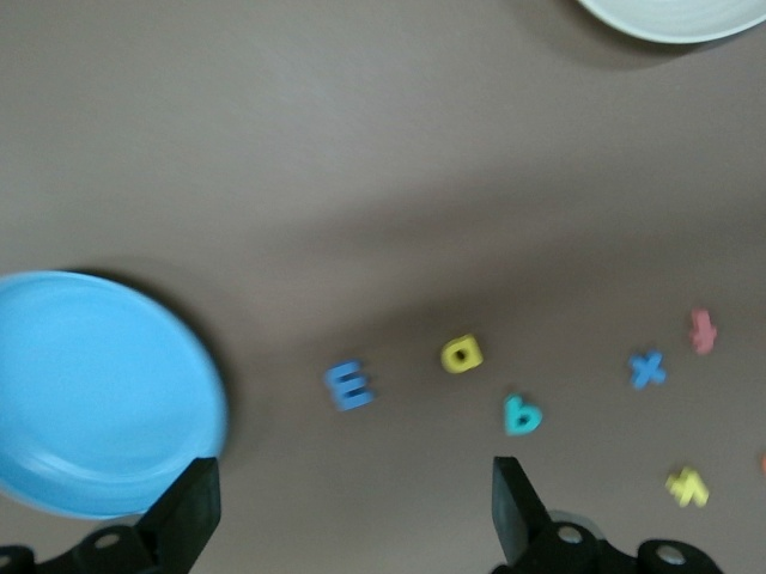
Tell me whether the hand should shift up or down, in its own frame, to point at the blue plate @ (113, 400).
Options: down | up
down
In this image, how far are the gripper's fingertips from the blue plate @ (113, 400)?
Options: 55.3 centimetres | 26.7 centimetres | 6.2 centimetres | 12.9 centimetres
26.7 centimetres
